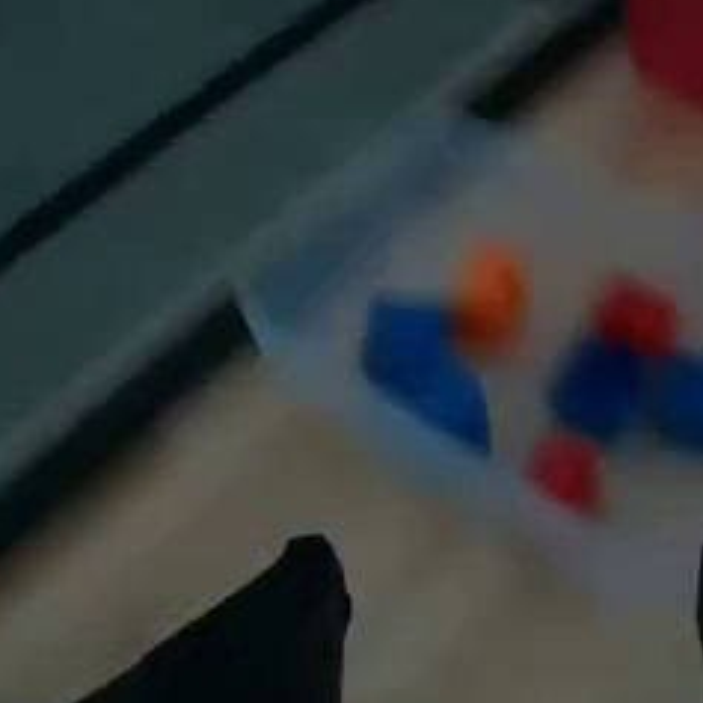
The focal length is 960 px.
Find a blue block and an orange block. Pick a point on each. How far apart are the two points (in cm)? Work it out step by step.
Blue block: pixel (594, 398), depth ~ 36.7 cm
Orange block: pixel (493, 271), depth ~ 38.8 cm
Offset in the image plane ~ 6.4 cm
Depth offset = 38.8 - 36.7 = 2.1 cm
Distance = sqrt(offset in the image plane**2 + depth offset**2) = sqrt(6.4**2 + 2.1**2) = 6.7 cm
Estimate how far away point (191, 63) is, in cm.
180.3
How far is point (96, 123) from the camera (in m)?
1.737
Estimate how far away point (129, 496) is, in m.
0.383
